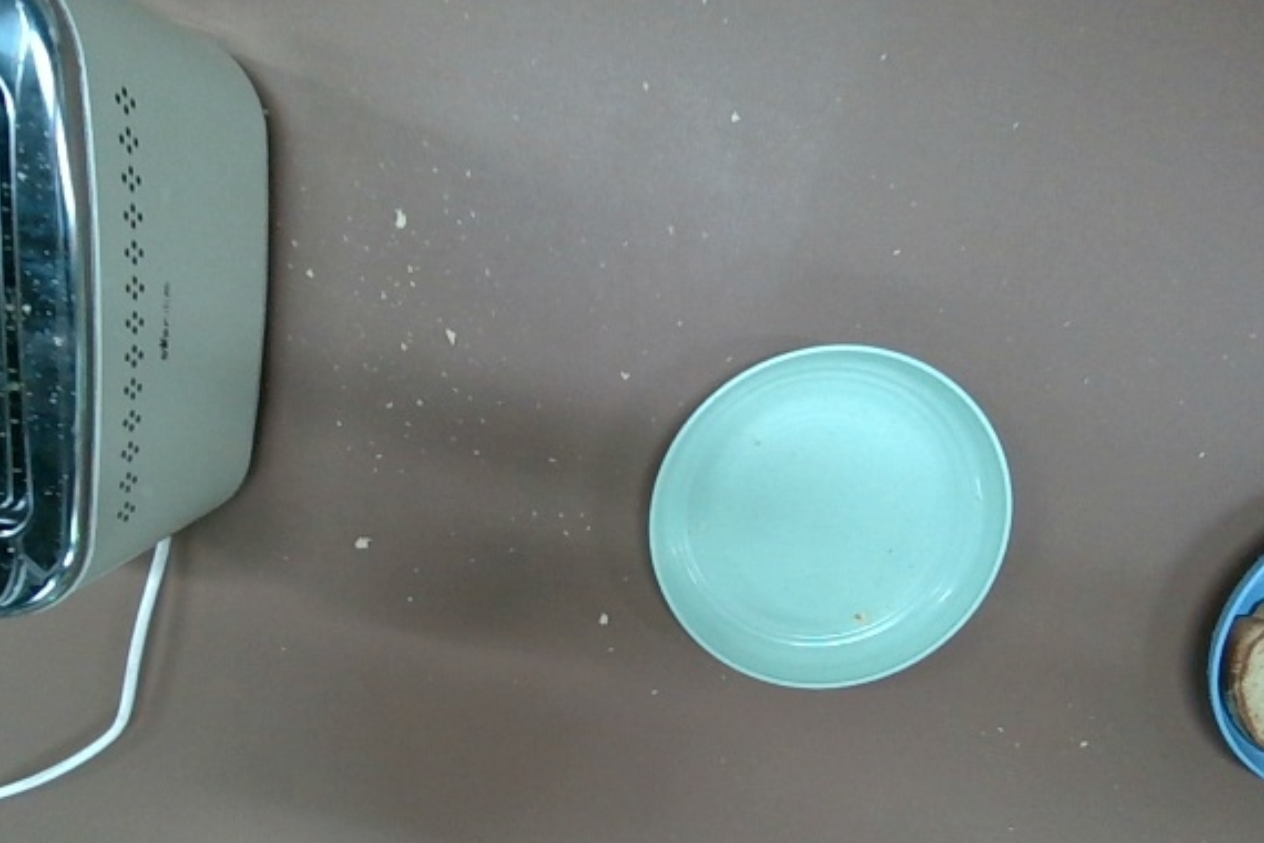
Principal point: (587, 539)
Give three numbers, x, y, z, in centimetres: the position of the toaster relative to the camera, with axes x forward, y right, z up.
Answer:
(28.5, -17.3, 13.3)
